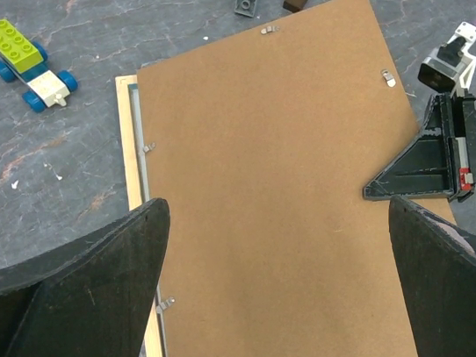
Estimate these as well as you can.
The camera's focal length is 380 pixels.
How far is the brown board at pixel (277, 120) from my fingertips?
about 272 millimetres
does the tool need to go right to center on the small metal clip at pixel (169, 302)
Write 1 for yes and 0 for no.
0
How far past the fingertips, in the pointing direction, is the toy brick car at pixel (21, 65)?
about 291 millimetres
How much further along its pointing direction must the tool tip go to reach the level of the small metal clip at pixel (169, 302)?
about 54 millimetres
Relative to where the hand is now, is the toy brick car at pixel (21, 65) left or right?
left
